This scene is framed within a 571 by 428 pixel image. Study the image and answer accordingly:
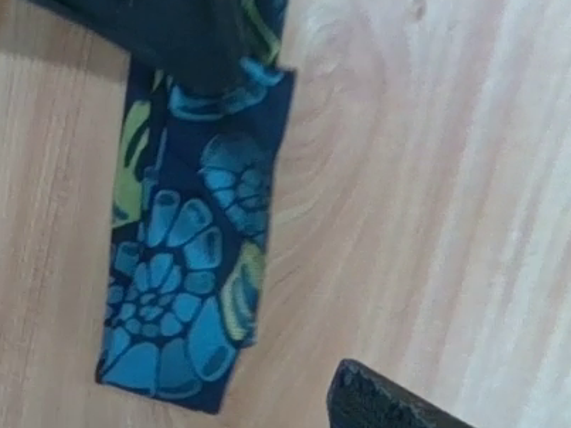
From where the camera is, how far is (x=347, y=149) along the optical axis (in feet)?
0.875

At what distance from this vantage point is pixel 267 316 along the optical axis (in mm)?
267

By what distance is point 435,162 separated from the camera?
0.267 meters

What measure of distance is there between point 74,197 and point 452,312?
111 mm

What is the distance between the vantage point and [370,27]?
0.266 metres

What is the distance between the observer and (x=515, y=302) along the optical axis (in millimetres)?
268

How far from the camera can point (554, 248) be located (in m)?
0.268

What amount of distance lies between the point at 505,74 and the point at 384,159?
38 mm

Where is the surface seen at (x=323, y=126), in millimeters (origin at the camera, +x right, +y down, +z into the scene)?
(9, -24, 267)

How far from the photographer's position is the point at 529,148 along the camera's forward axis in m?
0.267

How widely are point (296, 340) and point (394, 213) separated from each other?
1.74 inches

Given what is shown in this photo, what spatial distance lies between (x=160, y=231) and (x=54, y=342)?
0.047 m

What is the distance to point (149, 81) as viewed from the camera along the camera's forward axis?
0.264 m

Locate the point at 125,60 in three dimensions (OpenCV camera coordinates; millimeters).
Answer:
(-47, -44, 265)

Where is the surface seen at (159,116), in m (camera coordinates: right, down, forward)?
(-0.036, -0.027, 0.261)

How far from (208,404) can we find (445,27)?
0.122 meters

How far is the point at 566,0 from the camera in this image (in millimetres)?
267
